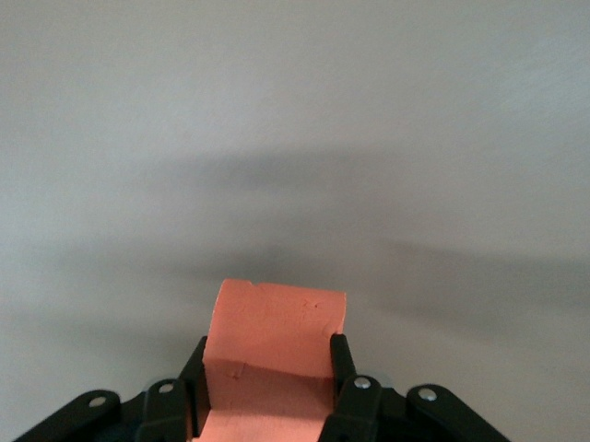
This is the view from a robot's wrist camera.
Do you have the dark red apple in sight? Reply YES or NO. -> NO
Say the depth of the orange block. -> 142 mm
